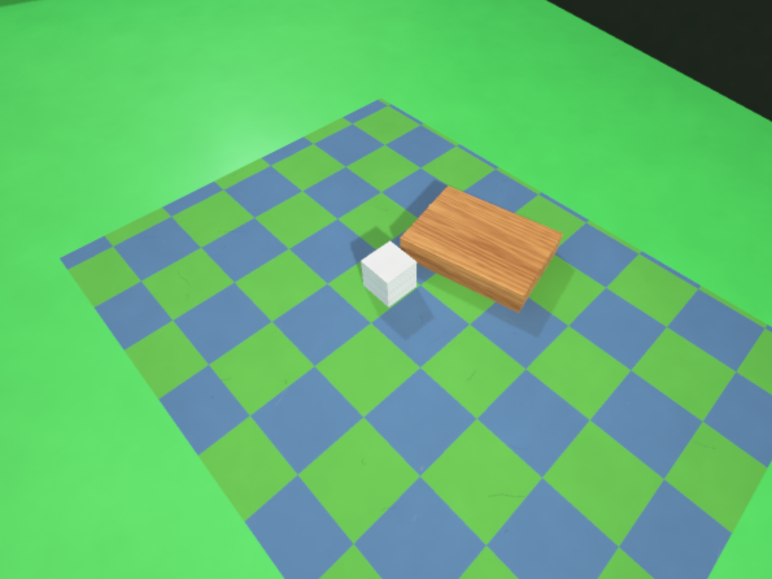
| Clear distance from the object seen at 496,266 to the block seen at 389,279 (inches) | 0.6 |
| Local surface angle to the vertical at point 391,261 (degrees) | 90 |
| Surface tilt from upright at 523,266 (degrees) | 90 |
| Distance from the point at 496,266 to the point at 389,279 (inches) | 3.5 |
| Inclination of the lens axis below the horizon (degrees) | 52 |
